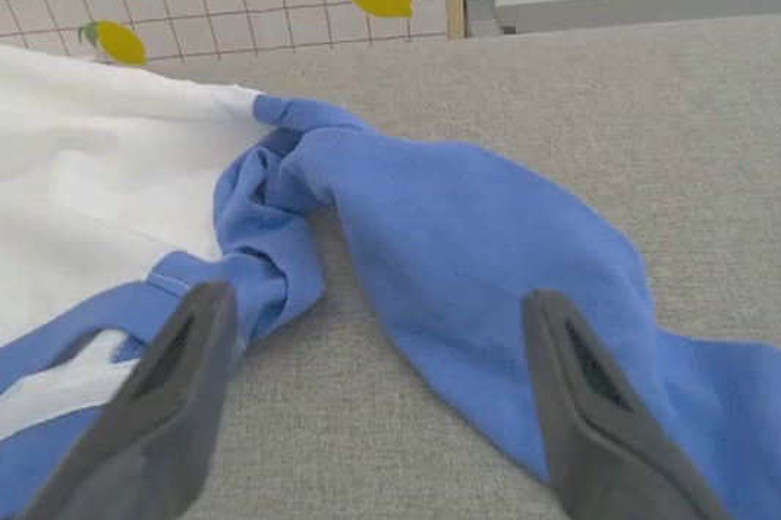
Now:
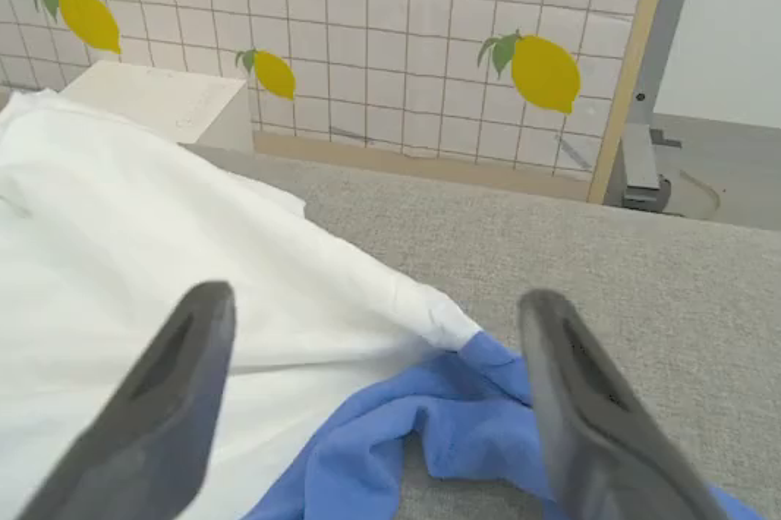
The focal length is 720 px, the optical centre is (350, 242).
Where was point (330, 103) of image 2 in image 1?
[183, 59]
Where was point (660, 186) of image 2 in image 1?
hidden
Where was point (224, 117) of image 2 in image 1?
hidden
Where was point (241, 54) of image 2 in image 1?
[82, 30]
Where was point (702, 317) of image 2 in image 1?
[480, 87]
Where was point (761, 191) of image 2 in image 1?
hidden
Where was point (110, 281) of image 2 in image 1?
out of view
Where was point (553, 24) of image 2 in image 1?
out of view
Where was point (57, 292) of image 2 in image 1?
out of view
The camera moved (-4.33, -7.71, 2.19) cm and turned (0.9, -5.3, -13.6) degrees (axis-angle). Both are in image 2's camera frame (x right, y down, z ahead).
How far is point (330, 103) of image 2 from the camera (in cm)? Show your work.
Same point in image 1: (183, 59)
Lens distortion: small
Corrected for the turn = (183, 59) rotated by (-0.9, 5.3, 13.6) degrees = (297, 48)
Shift in y = 48 - 103 = -55 px
Pixels from centre = 48 - 242 = -194 px
Depth = (focal length * move down - pixels from centre * move ahead) / shift = (720 * (-7.71) - (-194) * 2.19) / (-55) = (-5551.2 - (-424.86)) / (-55) = -5126.34 / (-55) = 93.2 cm
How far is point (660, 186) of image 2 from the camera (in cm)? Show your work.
Same point in image 1: hidden, so can't triangulate
Depth: about 88.3 cm
